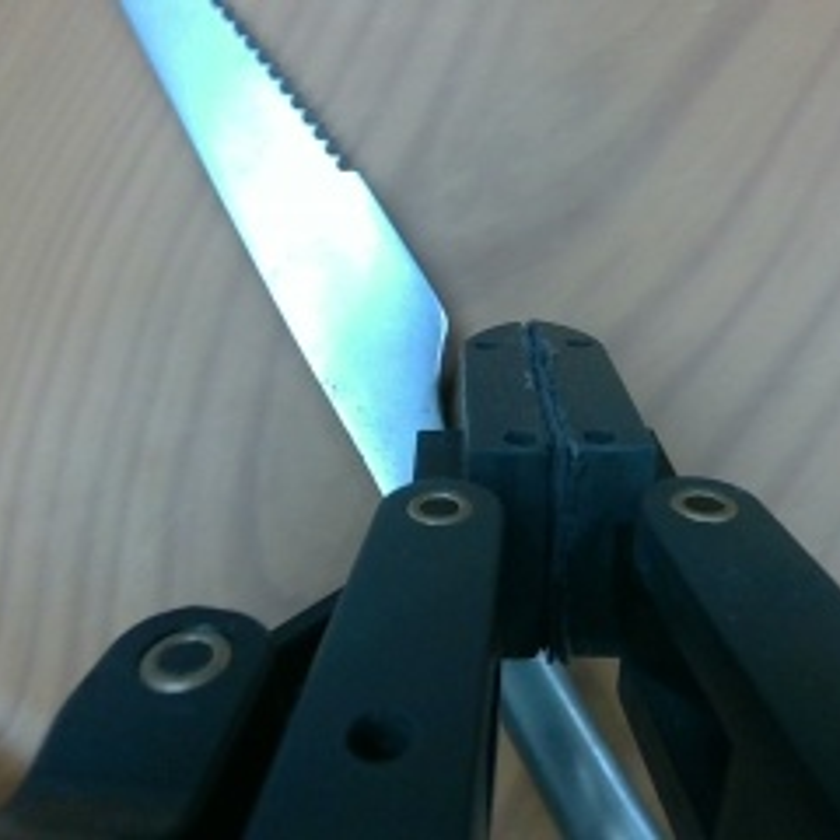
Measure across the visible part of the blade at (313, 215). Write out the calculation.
True size ≈ 2.0 cm
Opposite edges: (249, 250), (370, 185)
Apparent size = √((370 - 249)² + (250 - 185)²) = 137 px
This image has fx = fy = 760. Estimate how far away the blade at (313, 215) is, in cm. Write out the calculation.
Depth = focal length · true size / apparent size = 760 · 2.0 / 137 = 11.1 cm
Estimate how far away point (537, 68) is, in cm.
11.1
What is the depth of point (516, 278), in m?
0.110
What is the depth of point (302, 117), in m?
0.114
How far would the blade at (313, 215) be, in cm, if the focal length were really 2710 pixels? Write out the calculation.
Depth = focal length · true size / apparent size = 2710 · 2.0 / 137 = 39.6 cm
